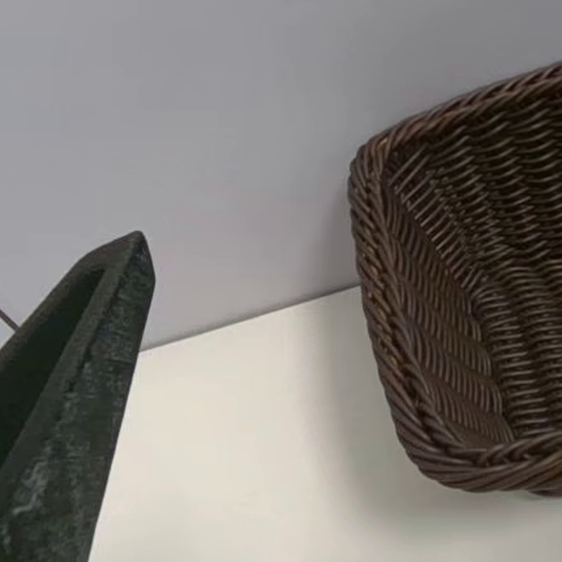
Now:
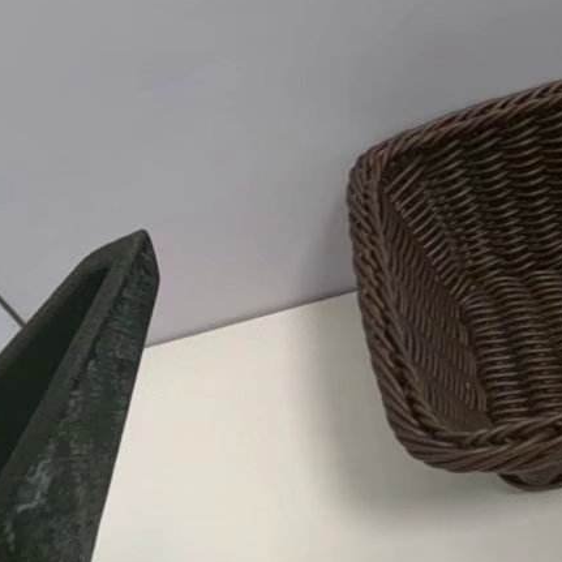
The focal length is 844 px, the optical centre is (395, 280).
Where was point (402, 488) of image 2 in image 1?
[415, 498]
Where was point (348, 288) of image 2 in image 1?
[354, 284]
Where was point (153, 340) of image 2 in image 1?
[150, 342]
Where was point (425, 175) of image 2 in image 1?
[431, 164]
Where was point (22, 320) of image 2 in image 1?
[16, 324]
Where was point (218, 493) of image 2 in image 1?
[226, 503]
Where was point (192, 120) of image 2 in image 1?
[182, 115]
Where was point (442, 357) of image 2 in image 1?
[454, 359]
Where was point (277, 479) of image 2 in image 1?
[286, 487]
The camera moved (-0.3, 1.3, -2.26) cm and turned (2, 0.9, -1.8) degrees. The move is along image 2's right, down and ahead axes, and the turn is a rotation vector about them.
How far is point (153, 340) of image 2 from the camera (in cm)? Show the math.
Match in image 1: (150, 342)
Lens distortion: small
Without the rotation = (150, 342) rotated by (-2, -0.9, 1.8) degrees = (132, 364)
Disparity in y = 364 - 340 = 24 px
Pixels from centre = 364 - 280 = 84 px
Depth = (focal length × move down - pixels from centre × move ahead) / disparity = (844 × 1.3 - 84 × (-2.26)) / 24 = (1097.2 - (-189.84)) / 24 = 1287.04 / 24 = 53.6 cm
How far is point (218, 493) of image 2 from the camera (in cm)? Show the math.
Match in image 1: (226, 503)
Lens distortion: small
Without the rotation = (226, 503) rotated by (-2, -0.9, 1.8) degrees = (203, 530)
Disparity in y = 530 - 493 = 37 px
Pixels from centre = 530 - 280 = 250 px
Depth = (focal length × move down - pixels from centre × move ahead) / disparity = (844 × 1.3 - 250 × (-2.26)) / 37 = (1097.2 - (-565)) / 37 = 1662.2 / 37 = 44.9 cm
